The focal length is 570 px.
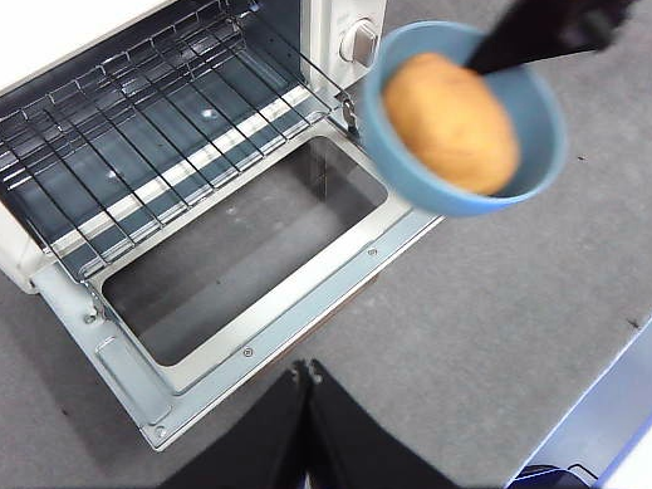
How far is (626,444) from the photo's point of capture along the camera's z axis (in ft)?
1.36

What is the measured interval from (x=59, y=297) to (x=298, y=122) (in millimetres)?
247

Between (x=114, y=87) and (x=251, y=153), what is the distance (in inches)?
5.85

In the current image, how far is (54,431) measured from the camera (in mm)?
401

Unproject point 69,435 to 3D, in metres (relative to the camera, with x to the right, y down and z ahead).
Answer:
(-0.184, 0.137, 0.400)

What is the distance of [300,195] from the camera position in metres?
0.51

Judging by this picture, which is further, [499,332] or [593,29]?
[499,332]

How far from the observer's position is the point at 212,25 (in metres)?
0.55

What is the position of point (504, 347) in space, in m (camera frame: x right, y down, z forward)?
(0.137, 0.079, 0.442)

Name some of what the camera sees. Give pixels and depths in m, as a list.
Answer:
- tan-orange potato [449, 122]: 0.321 m
- bowl [530, 112]: 0.364 m

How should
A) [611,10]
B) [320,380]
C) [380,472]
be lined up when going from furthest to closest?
[611,10] > [320,380] > [380,472]

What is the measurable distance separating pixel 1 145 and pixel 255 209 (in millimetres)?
222

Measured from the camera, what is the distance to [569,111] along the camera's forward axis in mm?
563

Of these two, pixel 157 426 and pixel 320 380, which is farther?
pixel 157 426

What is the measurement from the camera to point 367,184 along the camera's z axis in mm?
516

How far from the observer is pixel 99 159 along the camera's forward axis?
48.9 centimetres

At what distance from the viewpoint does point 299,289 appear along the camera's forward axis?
41.7cm

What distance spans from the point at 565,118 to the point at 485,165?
281mm
